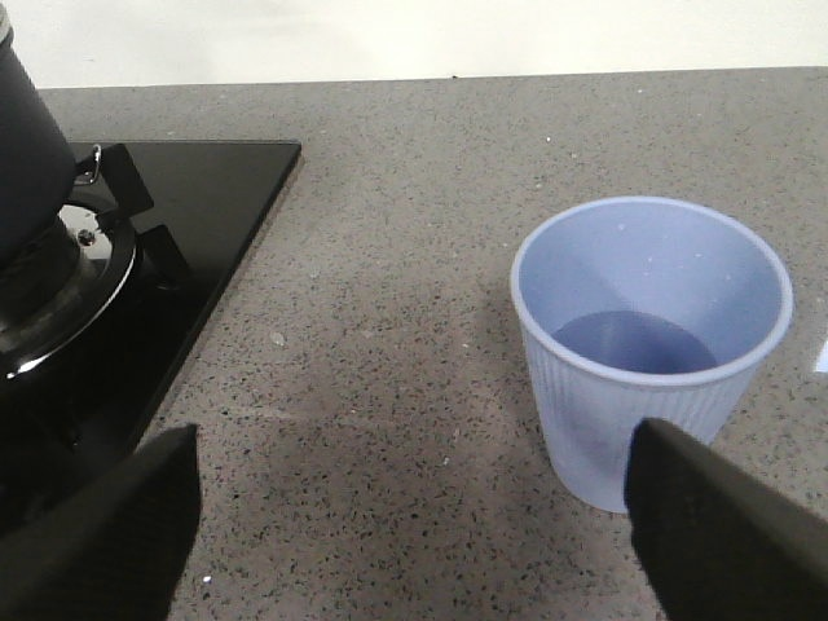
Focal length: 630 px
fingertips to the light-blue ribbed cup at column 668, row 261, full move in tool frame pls You'd move 93 millimetres right, 1 millimetre up and 123 millimetres forward.
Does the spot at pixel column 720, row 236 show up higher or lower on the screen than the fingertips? In the image, the spot at pixel column 720, row 236 appears higher than the fingertips.
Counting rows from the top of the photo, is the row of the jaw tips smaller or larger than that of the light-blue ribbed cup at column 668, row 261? The row number is larger for the jaw tips.
